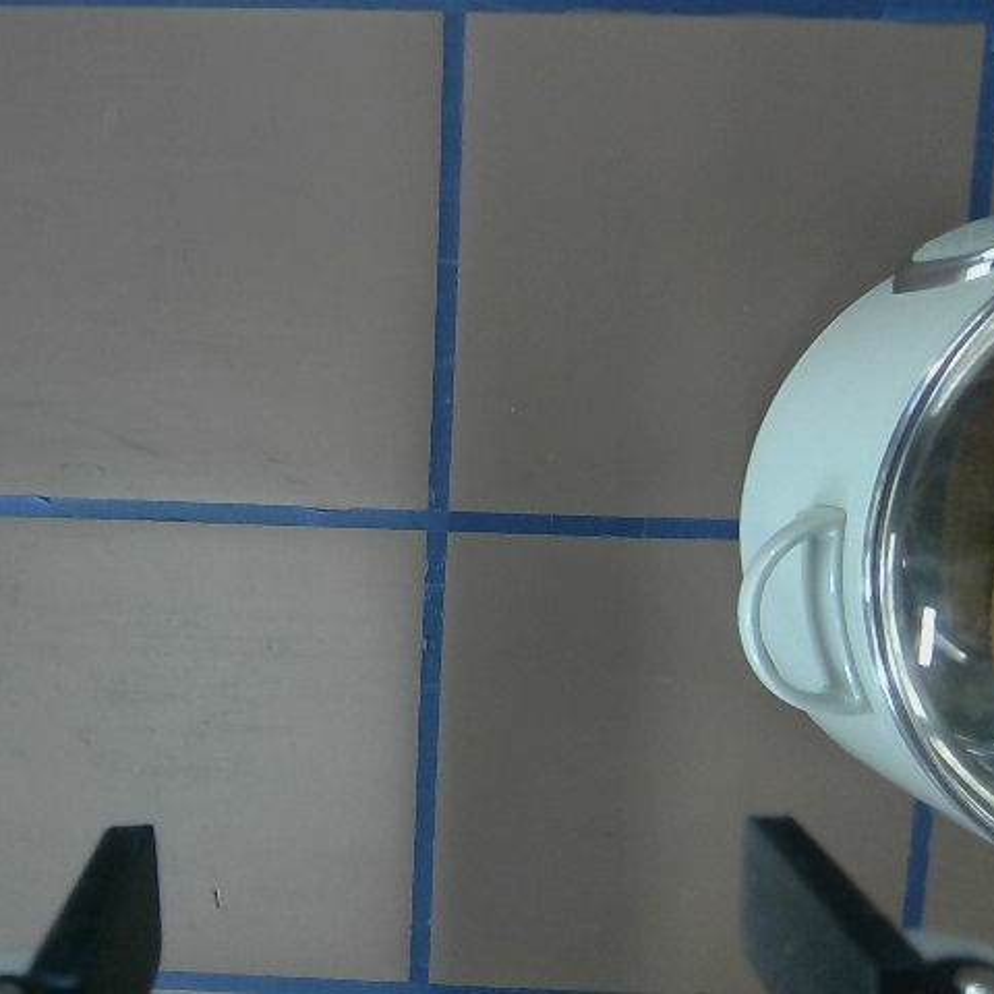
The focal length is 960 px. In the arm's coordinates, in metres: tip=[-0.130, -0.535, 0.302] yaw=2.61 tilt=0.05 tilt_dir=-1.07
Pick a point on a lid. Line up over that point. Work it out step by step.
Lid: pixel (945, 570)
Going straight down, the gripper lands at: (423, 571)
Error right in the picture ≈ 0.221 m
Error up in the picture ≈ 0.006 m
Picture right, in the arm's axes = (cos(yaw), sin(yaw)) = (cos(2.61), sin(2.61)) = (-0.862, 0.507)
Picture up, in the arm's axes = (-sin(yaw), cos(yaw)) = (-0.507, -0.862)
Move = error right · picture right + error up · picture up = 0.221 · (-0.862, 0.507) + 0.006 · (-0.507, -0.862) = (-0.194, 0.107) m
Goal = tip + move = (-0.130, -0.535) + (-0.194, 0.107) = (-0.324, -0.428) m
Length of the move = √((-0.194)² + 0.107²) = 0.222 m
Lined up before the move (within 0.02 m)? 0.222 ≥ 0.02, so no
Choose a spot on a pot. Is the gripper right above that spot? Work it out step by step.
Pot: pixel (885, 485)
Going straight down, the gripper lands at: (423, 571)
Error right in the picture ≈ 0.150 m
Error up in the picture ≈ 0.049 m
Picture right, in the arm's axes = (cos(yaw), sin(yaw)) = (cos(2.61), sin(2.61)) = (-0.862, 0.507)
Picture up, in the arm's axes = (-sin(yaw), cos(yaw)) = (-0.507, -0.862)
Move = error right · picture right + error up · picture up = 0.150 · (-0.862, 0.507) + 0.049 · (-0.507, -0.862) = (-0.154, 0.034) m
Goal = tip + move = (-0.130, -0.535) + (-0.154, 0.034) = (-0.284, -0.501) m
Length of the move = √((-0.154)² + 0.034²) = 0.158 m
Lined up (within 0.02 m)? 0.158 ≥ 0.02, so no
